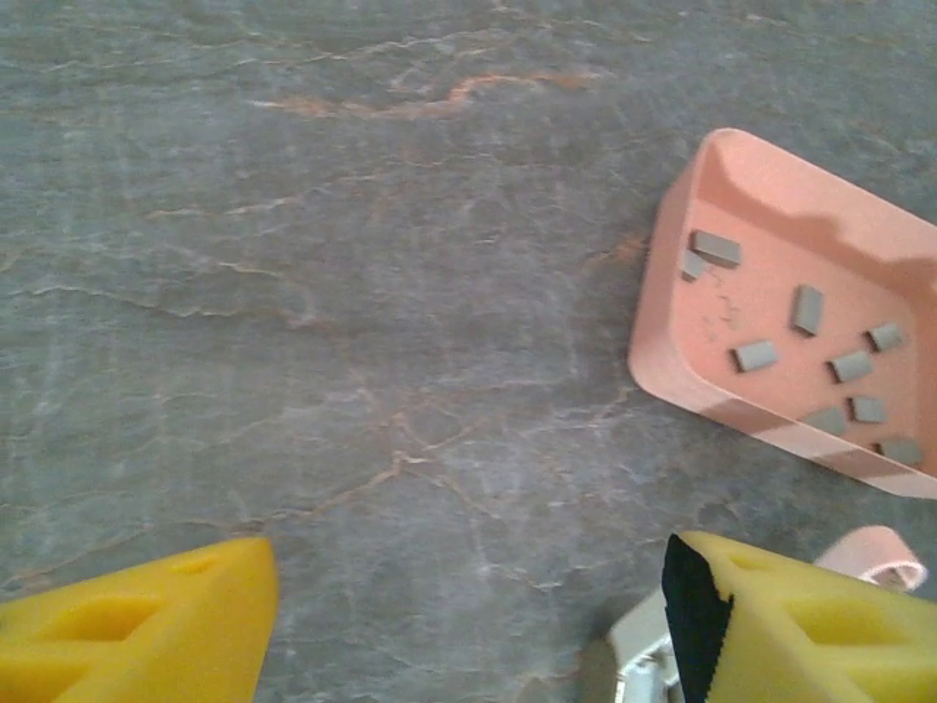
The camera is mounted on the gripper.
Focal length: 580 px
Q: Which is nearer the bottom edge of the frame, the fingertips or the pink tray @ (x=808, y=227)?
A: The fingertips are nearer the bottom of the frame than the pink tray @ (x=808, y=227).
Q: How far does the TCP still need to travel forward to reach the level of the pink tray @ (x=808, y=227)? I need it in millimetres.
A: 233 millimetres from the fingertips.
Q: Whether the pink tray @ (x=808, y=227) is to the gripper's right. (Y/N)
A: Y.
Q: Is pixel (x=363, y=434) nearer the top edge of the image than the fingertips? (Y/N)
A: Y.
